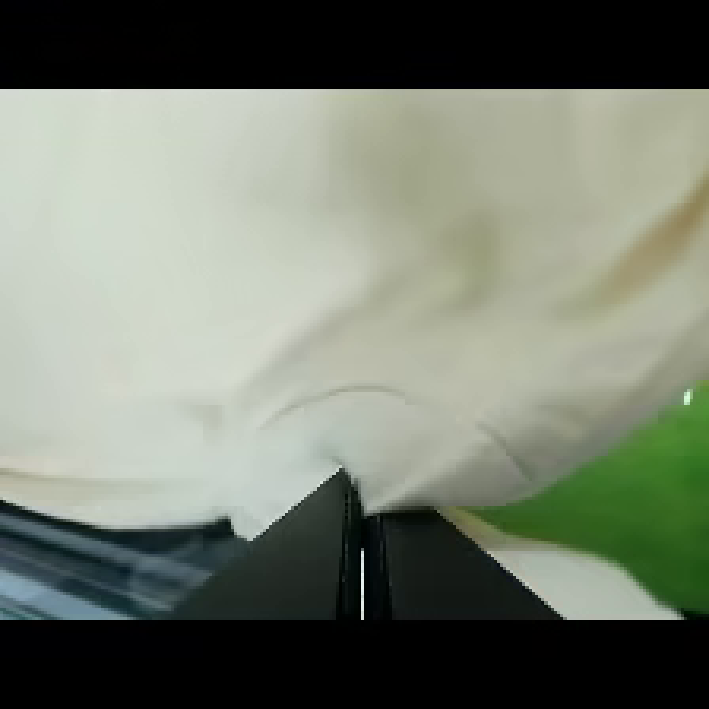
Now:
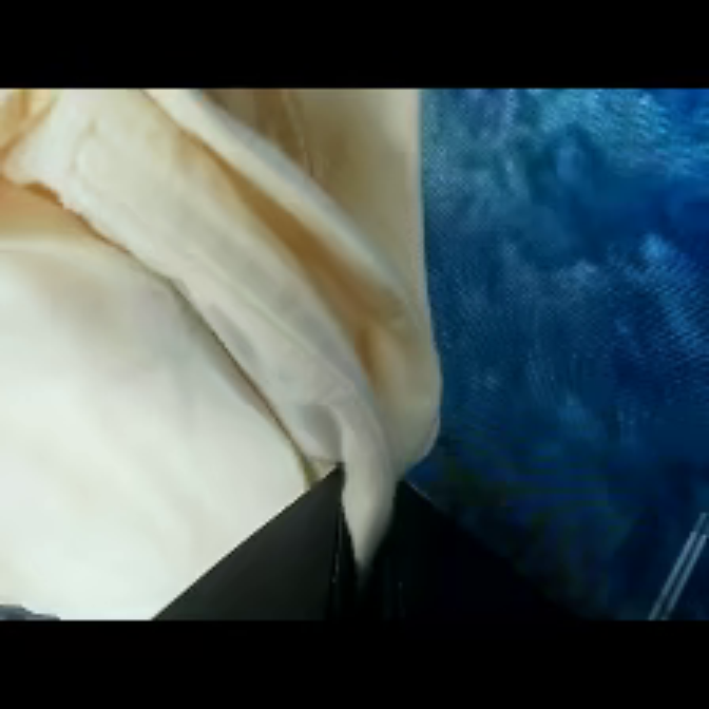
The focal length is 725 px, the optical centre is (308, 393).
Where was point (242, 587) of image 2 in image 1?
on the gripper
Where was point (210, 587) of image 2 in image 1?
on the gripper
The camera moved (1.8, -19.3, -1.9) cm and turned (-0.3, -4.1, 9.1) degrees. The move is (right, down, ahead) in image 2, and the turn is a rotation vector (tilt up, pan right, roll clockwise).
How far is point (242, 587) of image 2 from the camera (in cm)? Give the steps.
In image 1: it moves with the camera, so can't triangulate
Estimated depth ≈ 11.1 cm
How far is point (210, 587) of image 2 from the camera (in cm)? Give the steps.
In image 1: it moves with the camera, so can't triangulate
Estimated depth ≈ 11.1 cm
